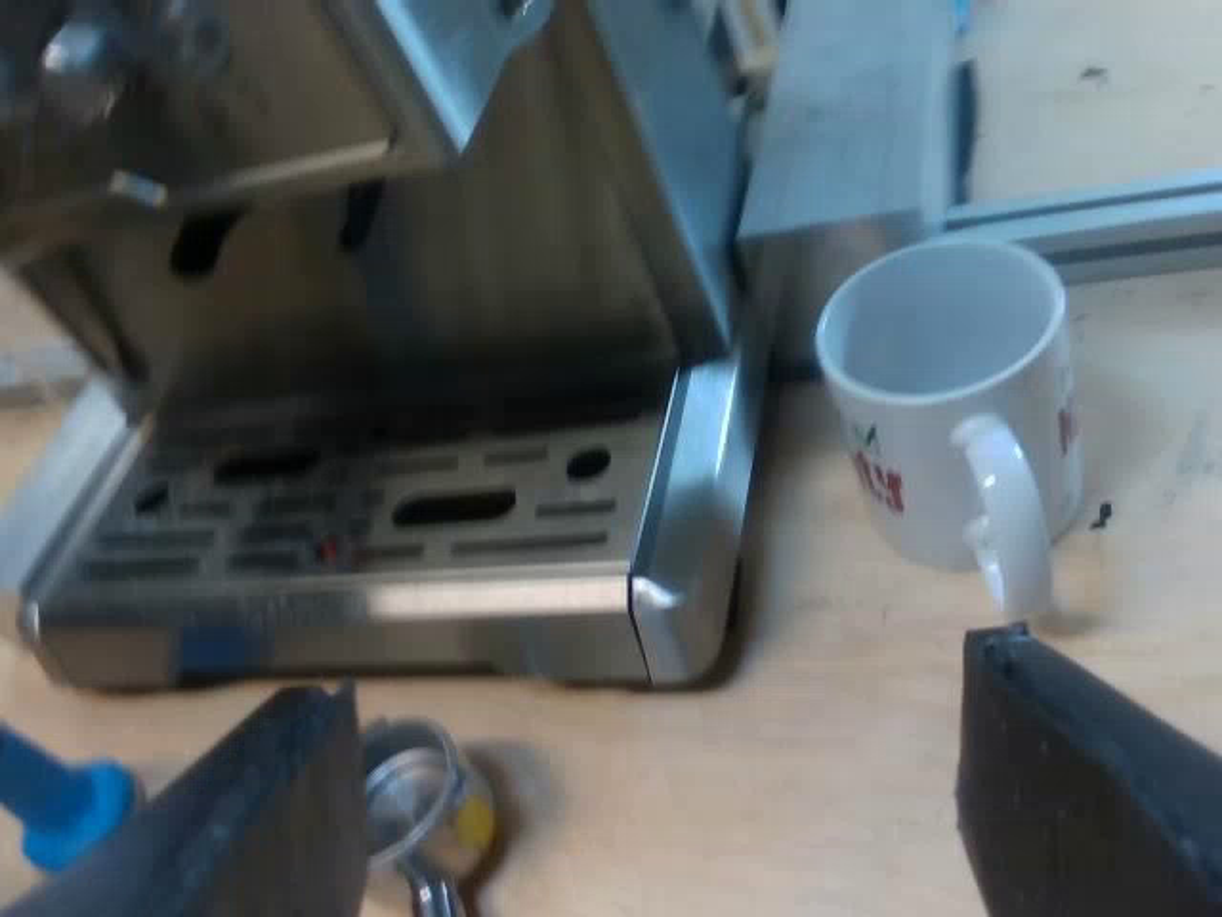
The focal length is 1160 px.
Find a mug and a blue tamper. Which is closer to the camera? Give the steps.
Mug: at (948, 402), depth ~ 36.8 cm
Blue tamper: at (58, 803), depth ~ 46.7 cm
Comparison: 36.8 < 46.7
Answer: mug
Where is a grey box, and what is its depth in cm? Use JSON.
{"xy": [839, 132], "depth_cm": 51.3}
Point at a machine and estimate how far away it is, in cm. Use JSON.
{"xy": [440, 287], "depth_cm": 48.1}
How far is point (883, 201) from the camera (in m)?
0.469
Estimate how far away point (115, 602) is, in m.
0.500
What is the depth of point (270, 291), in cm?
50.2
